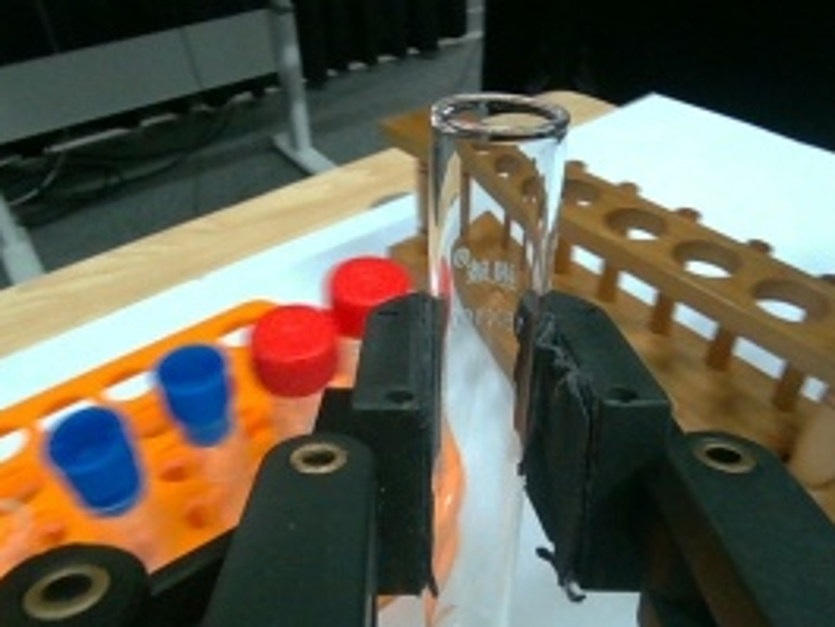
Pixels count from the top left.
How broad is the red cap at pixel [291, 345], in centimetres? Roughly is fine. 2 centimetres
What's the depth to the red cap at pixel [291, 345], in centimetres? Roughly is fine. 15 centimetres
